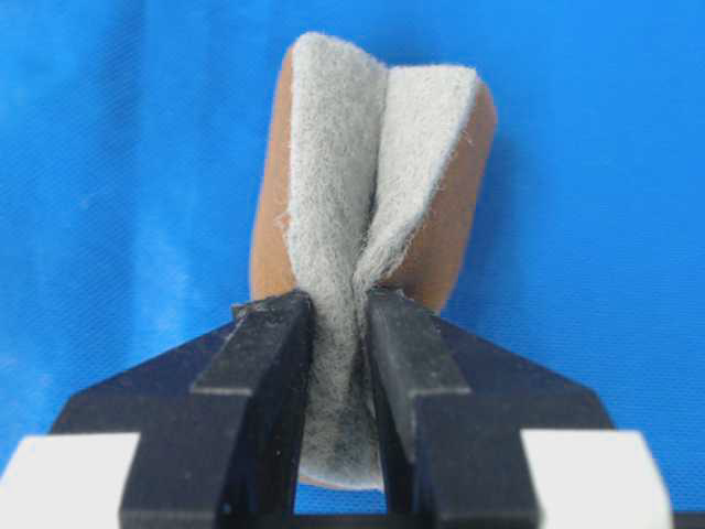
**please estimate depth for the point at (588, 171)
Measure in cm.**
~19.9 centimetres.

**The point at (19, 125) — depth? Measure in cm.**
~20.2 centimetres.

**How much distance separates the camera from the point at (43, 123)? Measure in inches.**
~8.0 inches.

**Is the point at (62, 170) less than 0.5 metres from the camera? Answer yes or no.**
Yes.

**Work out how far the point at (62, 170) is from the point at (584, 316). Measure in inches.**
~5.9 inches.

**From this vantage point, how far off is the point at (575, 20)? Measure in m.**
~0.207 metres.

